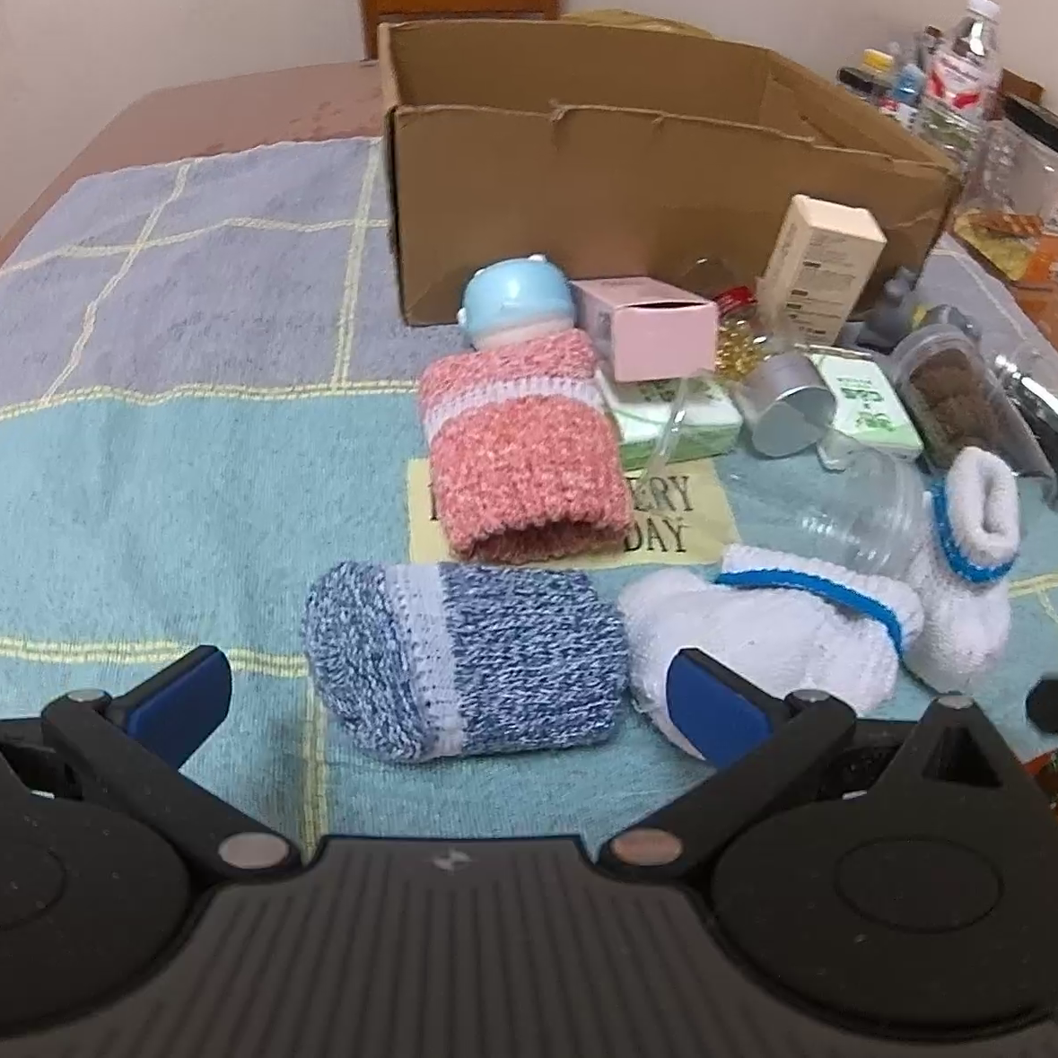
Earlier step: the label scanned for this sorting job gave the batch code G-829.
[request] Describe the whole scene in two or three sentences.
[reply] A table is covered with a checked cloth in teal and greyish purple, with a large brown cardboard box near the back. In front of the box are small cartons, clear containers and knitted items in pink, blue and white. A black gripper with blue-padded fingers fills the bottom of the view, and bottles stand at the upper right.
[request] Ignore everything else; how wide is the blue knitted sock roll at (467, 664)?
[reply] I'd put it at 5.1 centimeters.
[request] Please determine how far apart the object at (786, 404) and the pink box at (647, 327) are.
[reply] About 6.3 centimeters apart.
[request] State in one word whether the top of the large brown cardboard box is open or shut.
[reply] Open
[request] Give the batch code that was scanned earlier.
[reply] G-829
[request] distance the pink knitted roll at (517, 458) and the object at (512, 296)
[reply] Somewhere around 8.1 centimeters.
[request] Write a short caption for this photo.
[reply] A black gripper faces knitted items and assorted small objects in front of a cardboard box on a cloth-covered table.
